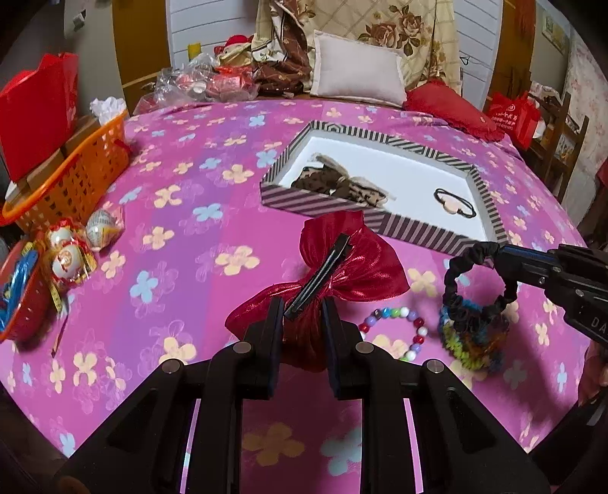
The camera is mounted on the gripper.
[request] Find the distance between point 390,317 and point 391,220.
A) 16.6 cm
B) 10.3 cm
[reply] B) 10.3 cm
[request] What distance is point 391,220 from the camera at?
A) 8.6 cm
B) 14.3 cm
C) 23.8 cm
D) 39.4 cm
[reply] C) 23.8 cm
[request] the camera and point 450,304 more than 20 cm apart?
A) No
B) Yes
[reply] A) No
